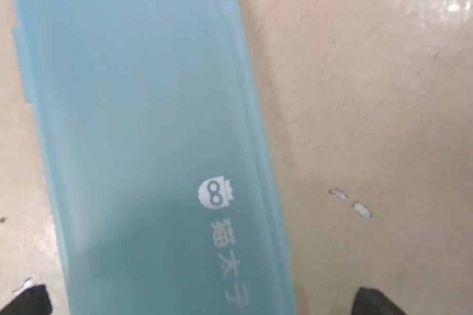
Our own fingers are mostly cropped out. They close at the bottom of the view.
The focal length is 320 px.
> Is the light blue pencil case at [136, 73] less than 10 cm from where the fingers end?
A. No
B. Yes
B.
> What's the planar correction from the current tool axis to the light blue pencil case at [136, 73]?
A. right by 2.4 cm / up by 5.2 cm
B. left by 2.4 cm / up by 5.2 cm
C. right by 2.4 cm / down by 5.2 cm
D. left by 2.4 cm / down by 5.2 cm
B.
